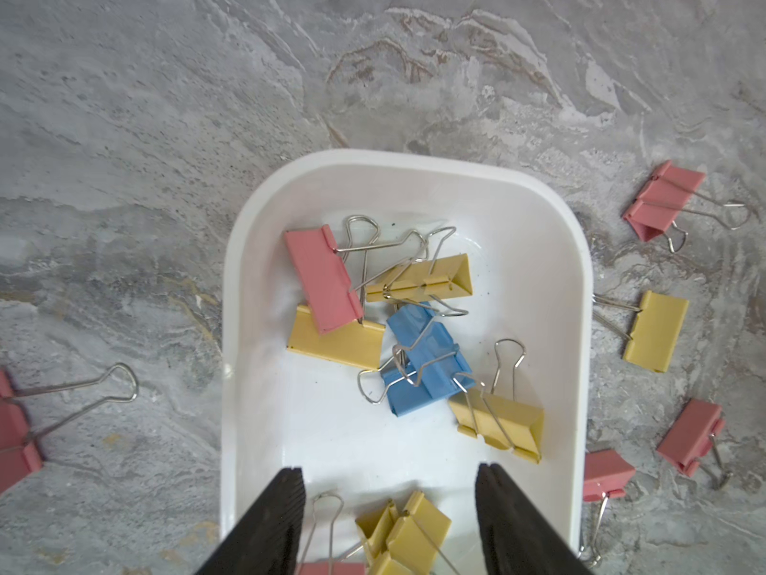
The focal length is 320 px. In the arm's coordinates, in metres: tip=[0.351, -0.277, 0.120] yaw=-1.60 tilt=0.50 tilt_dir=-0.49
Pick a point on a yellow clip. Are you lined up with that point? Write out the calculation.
Yellow clip: at (351, 346)
Spot straight below the gripper: (350, 381)
Offset right in the image ≈ -0.001 m
Offset up in the image ≈ 0.023 m
Image right, in the arm's axes = (cos(yaw), sin(yaw)) = (cos(-1.60), sin(-1.60)) = (-0.029, -1.000)
Image up, in the arm's axes = (-sin(yaw), cos(yaw)) = (1.000, -0.029)
Move = offset right * image right + offset up * image up = -0.001 * (-0.029, -1.000) + 0.023 * (1.000, -0.029) = (0.023, 0.000) m
Target = tip + move = (0.351, -0.277) + (0.023, 0.000) = (0.374, -0.277) m
Distance to move = sqrt(0.023^2 + 0.000^2) = 0.023 m
Lined up (within 0.02 m)? 0.023 >= 0.02, so no
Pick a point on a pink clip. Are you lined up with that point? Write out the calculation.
Pink clip: at (335, 306)
Spot straight below the gripper: (350, 381)
Offset right in the image ≈ -0.010 m
Offset up in the image ≈ 0.044 m
Image right, in the arm's axes = (cos(yaw), sin(yaw)) = (cos(-1.60), sin(-1.60)) = (-0.029, -1.000)
Image up, in the arm's axes = (-sin(yaw), cos(yaw)) = (1.000, -0.029)
Move = offset right * image right + offset up * image up = -0.010 * (-0.029, -1.000) + 0.044 * (1.000, -0.029) = (0.044, 0.009) m
Target = tip + move = (0.351, -0.277) + (0.044, 0.009) = (0.395, -0.268) m
Distance to move = sqrt(0.044^2 + 0.009^2) = 0.045 m
Lined up (within 0.02 m)? 0.045 >= 0.02, so no
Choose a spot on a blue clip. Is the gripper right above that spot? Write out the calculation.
Blue clip: at (415, 318)
Spot straight below the gripper: (350, 381)
Offset right in the image ≈ 0.034 m
Offset up in the image ≈ 0.036 m
Image right, in the arm's axes = (cos(yaw), sin(yaw)) = (cos(-1.60), sin(-1.60)) = (-0.029, -1.000)
Image up, in the arm's axes = (-sin(yaw), cos(yaw)) = (1.000, -0.029)
Move = offset right * image right + offset up * image up = 0.034 * (-0.029, -1.000) + 0.036 * (1.000, -0.029) = (0.035, -0.035) m
Target = tip + move = (0.351, -0.277) + (0.035, -0.035) = (0.386, -0.312) m
Distance to move = sqrt(0.035^2 + (-0.035)^2) = 0.049 m
Lined up (within 0.02 m)? 0.049 >= 0.02, so no
